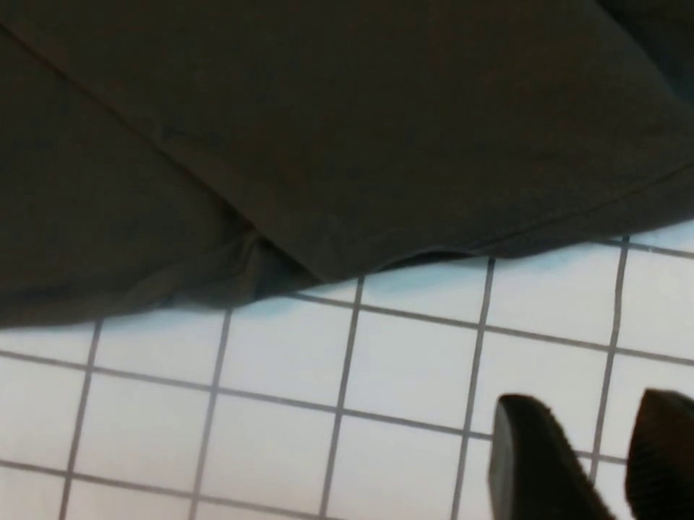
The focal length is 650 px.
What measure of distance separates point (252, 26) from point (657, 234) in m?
0.17

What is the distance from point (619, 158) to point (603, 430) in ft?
0.33

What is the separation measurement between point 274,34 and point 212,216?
7.5cm

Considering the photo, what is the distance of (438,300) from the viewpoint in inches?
9.79

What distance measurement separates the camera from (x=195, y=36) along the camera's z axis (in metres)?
0.26

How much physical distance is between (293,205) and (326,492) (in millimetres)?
108

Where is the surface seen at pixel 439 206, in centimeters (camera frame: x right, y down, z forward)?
(3.5, -2.0, 24.8)

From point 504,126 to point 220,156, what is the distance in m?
0.11

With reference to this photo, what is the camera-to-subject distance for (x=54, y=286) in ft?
0.81

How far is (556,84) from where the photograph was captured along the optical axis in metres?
0.25

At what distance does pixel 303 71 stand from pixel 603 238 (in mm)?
130

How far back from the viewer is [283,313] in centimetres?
24.9

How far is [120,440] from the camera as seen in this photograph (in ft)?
0.81

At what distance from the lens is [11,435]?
246 millimetres

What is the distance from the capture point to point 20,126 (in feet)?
0.83

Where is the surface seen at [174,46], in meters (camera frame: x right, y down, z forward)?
(-0.067, -0.083, 0.256)

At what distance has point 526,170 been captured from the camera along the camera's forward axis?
249 millimetres

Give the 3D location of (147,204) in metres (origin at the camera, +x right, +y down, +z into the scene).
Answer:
(-0.076, -0.021, 0.250)
